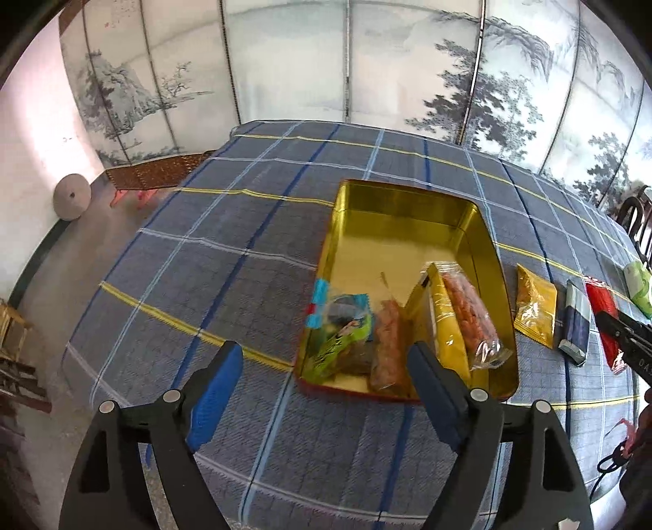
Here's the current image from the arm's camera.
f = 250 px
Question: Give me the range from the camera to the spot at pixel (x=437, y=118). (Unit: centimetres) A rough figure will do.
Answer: Its depth is about 78 cm.

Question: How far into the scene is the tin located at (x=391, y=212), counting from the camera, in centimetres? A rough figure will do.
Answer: Its depth is about 31 cm.

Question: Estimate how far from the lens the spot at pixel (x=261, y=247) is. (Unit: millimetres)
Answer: The spot at pixel (x=261, y=247) sits about 288 mm away.

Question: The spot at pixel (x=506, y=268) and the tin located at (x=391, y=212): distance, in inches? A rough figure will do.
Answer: They're about 7 in apart.

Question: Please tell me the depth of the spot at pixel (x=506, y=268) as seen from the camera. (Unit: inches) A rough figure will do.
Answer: Depth: 10 in.

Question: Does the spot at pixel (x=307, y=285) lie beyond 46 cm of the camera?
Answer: No.

